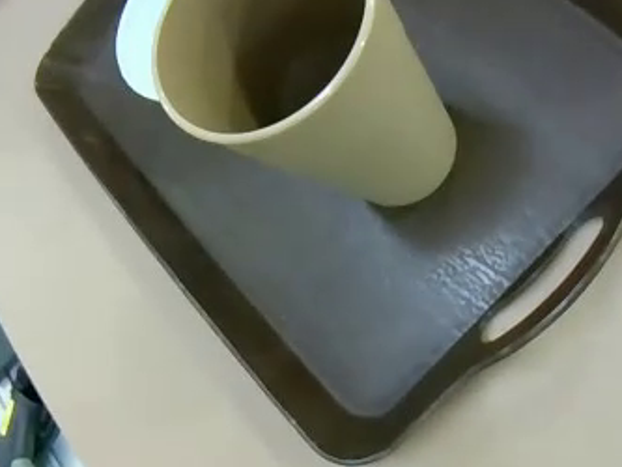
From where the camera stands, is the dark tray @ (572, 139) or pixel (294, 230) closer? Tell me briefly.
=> Going with the dark tray @ (572, 139).
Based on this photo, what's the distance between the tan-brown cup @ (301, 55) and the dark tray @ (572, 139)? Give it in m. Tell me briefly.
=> Roughly 0.144 m.
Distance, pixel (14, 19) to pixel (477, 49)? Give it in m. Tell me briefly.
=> 0.430 m or so.
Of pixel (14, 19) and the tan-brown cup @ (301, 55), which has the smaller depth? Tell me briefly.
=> It looks like the tan-brown cup @ (301, 55) is nearer.
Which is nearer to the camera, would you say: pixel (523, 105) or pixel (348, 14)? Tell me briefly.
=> Pixel (348, 14) is nearer the lens.
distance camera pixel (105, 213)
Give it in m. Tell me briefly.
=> Pixel (105, 213) sits about 0.467 m away.
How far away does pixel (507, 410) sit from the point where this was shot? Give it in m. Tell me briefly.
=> 0.325 m.
